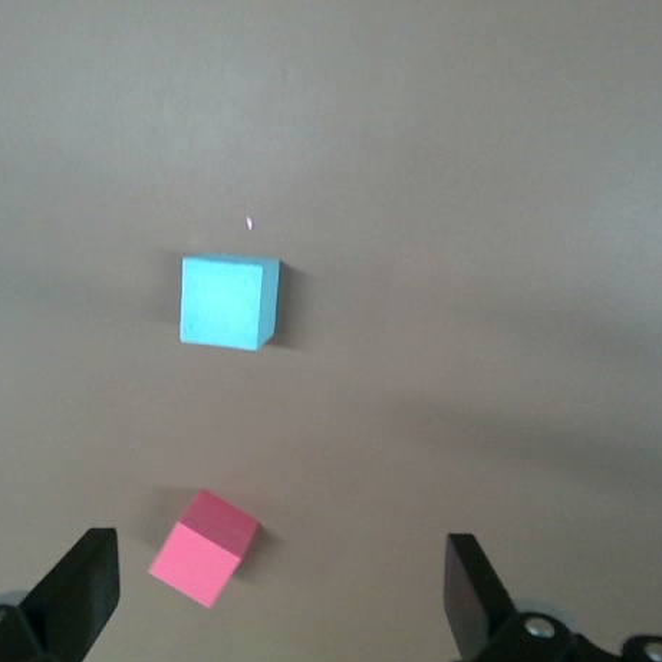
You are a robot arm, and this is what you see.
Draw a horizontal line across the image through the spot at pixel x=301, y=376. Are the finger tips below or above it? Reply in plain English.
In the image, the finger tips are below the spot at pixel x=301, y=376.
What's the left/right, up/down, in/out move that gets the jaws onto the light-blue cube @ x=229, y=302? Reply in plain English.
That's 0.053 m left, 0.076 m up and 0.242 m forward.
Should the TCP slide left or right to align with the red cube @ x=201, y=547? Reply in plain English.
Confirmed: left.
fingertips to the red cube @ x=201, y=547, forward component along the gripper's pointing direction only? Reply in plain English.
Approximately 0.283 m.
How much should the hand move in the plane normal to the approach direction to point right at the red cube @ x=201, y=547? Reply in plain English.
The alignment correction needed for the red cube @ x=201, y=547 in the gripper's own frame is 0.086 m left and 0.125 m down.
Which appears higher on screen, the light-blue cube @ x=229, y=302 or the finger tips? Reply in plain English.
The light-blue cube @ x=229, y=302 is higher in the photo.
